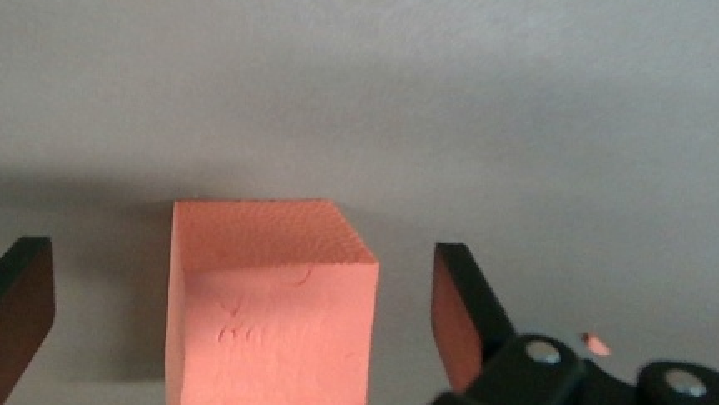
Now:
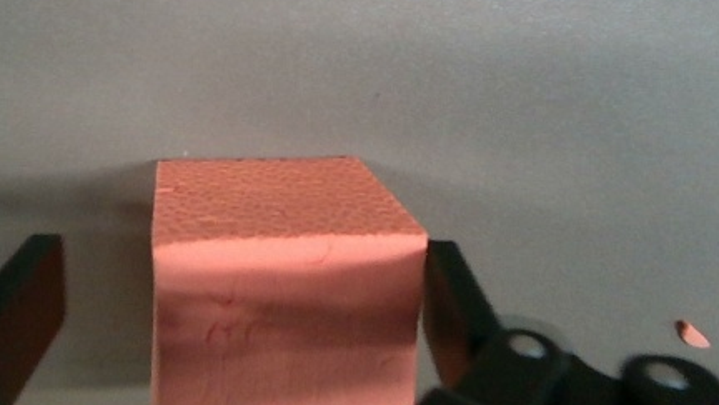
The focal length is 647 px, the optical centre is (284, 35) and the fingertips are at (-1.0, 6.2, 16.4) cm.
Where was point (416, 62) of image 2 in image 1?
[390, 94]
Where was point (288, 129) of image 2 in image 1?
[271, 168]
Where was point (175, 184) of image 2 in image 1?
[190, 220]
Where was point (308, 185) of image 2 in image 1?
[292, 223]
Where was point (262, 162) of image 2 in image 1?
[255, 203]
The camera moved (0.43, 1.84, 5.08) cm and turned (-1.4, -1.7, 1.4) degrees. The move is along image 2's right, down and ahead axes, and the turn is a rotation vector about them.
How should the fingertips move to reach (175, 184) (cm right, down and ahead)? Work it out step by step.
Match in image 1: (190, 220)
Lens distortion: small
Corrected for the turn = (190, 220) rotated by (1.4, 1.7, -1.4) degrees = (214, 204)
Shift in x = 214 - 175 = 39 px
Pixels from centre = 214 - 284 = -70 px
Depth = (focal length · move right - pixels from centre · move ahead) / shift = (647 · 0.43 - (-70) · 5.08) / 39 = (278.21 - (-355.6)) / 39 = 633.81 / 39 = 16.3 cm
Right of the camera = (x - centre x) · depth / focal length = (175 - 284) · 16.3 / 647 = -2.7 cm
Down from the camera = (y - centre y) · depth / focal length = (184 - 35) · 16.3 / 647 = 3.8 cm
From the fingertips = (right, down, depth) - fingertips = (-2.7, 3.8, 16.3) - (-1.0, 6.2, 16.4) = (-1.7, -2.4, -0.1) cm
Would the fingertips close on that exact spot? no
